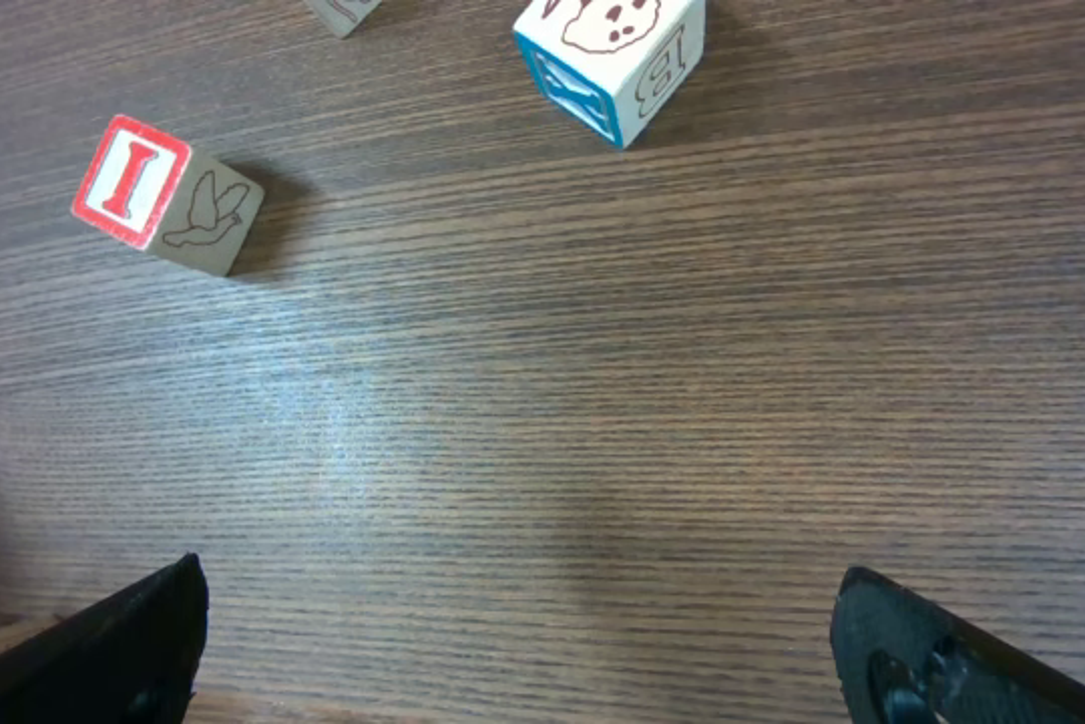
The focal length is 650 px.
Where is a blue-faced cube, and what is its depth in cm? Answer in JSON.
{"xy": [611, 57], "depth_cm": 13.7}
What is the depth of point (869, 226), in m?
0.148
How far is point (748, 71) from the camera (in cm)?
15.9
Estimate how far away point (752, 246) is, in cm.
15.4
